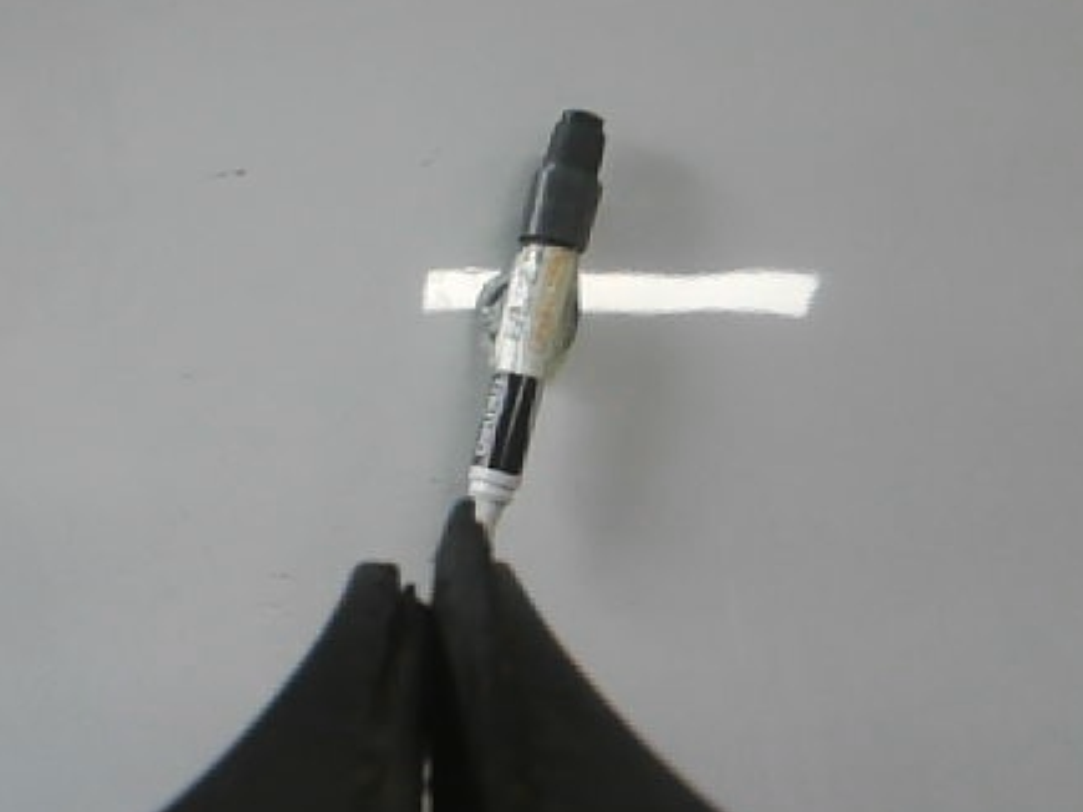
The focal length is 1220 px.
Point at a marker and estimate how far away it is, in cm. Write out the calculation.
Location: (566, 190)
Edges: (494, 525), (578, 110)
Size in the image = √((578 − 494)² + (525 − 110)²) = 423 px
Real size ≈ 12.1 cm
Distance = focal length × real size ÷ size in the image = 1220 × 12.1 ÷ 423 = 34.9 cm
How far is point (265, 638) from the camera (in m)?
0.363
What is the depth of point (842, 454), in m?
0.376
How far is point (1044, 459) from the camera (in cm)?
38.0
